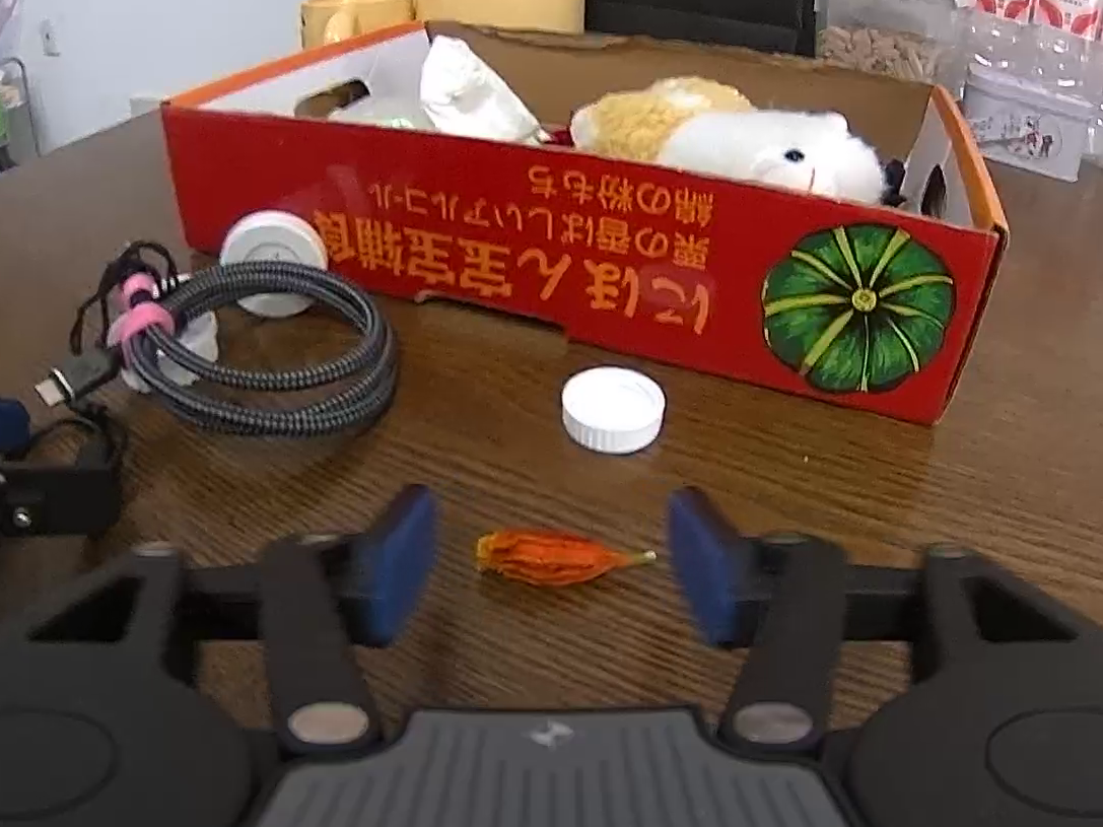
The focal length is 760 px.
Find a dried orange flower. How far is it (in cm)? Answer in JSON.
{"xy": [549, 556], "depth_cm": 17.1}
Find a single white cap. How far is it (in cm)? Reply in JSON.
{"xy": [612, 409], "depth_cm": 21.9}
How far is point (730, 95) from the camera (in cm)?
30.2
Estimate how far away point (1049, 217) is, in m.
0.405
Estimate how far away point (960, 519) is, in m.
0.190
